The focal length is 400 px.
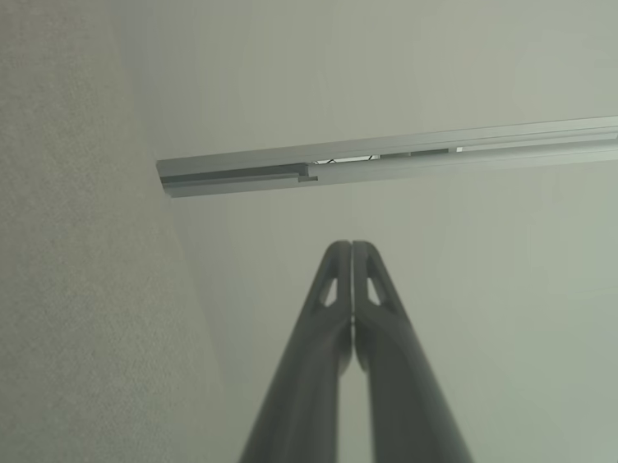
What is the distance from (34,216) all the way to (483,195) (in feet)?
2.283

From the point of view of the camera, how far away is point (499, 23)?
1.937ft

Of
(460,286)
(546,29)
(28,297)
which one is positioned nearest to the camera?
(28,297)

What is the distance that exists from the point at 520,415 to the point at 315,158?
33.80 inches

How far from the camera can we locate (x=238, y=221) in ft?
2.489

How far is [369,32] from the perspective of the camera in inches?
23.66

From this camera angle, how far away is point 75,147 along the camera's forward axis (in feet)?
0.877

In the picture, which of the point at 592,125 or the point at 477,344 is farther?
the point at 477,344

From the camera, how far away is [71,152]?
0.863 feet

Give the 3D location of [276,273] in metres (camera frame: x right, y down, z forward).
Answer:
(-0.061, 0.081, 0.806)

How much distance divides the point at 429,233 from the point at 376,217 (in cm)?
11.1

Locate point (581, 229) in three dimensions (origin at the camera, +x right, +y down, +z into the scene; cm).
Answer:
(55.3, -0.4, 76.3)

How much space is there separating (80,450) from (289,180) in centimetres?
53.9

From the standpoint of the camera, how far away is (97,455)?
249mm

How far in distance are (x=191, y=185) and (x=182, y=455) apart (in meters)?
0.473

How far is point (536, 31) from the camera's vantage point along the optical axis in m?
0.595

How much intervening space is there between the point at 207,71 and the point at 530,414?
3.551 feet

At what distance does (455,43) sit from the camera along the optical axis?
0.605 m

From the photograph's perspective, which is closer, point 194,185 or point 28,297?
point 28,297

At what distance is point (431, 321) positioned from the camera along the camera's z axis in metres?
0.857

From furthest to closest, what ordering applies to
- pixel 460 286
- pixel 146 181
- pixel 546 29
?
pixel 460 286
pixel 546 29
pixel 146 181

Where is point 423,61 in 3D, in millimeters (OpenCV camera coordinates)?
(181, -270, 620)

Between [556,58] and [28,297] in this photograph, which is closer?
[28,297]
